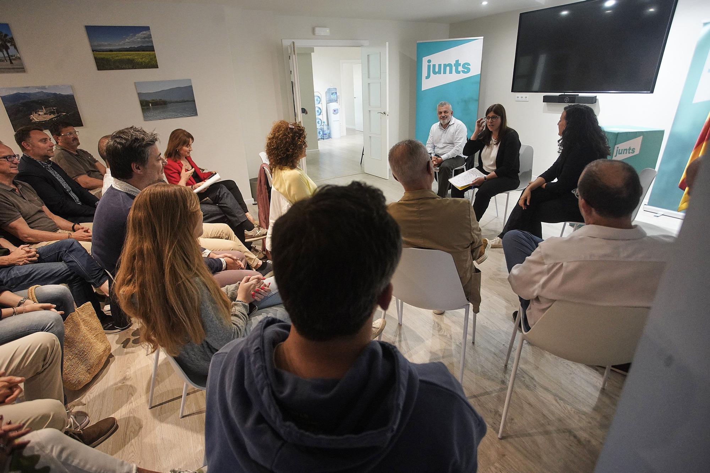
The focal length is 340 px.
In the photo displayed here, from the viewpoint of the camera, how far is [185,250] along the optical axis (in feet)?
4.29

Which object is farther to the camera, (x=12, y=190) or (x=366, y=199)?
(x=12, y=190)

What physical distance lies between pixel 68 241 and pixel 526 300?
2.88 meters

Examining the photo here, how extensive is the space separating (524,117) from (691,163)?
18.4 feet

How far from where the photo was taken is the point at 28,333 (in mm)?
1695

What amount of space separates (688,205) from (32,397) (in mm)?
2330

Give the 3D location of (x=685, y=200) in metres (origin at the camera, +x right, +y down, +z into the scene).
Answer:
(0.57, -0.06, 0.59)

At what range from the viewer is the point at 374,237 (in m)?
0.53

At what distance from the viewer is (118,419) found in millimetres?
1801

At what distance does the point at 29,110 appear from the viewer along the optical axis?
3.57 meters

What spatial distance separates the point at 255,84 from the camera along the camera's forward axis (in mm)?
4996

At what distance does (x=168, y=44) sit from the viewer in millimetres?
4066

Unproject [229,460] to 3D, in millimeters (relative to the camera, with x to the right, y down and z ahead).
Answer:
(-218, 388, 592)

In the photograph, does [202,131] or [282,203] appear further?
[202,131]

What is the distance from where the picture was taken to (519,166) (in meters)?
3.77

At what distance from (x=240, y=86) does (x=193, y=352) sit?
4485 mm

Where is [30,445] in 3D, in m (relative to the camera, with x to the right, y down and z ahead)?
(-0.96, 0.62, 1.01)

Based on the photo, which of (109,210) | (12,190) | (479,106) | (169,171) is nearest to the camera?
(109,210)

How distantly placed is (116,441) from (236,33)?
15.7 feet

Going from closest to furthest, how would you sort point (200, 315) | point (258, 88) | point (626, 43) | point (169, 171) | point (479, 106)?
point (200, 315) → point (169, 171) → point (626, 43) → point (258, 88) → point (479, 106)

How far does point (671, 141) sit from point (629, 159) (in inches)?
14.5

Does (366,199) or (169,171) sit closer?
(366,199)

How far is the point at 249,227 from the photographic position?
3.41 metres
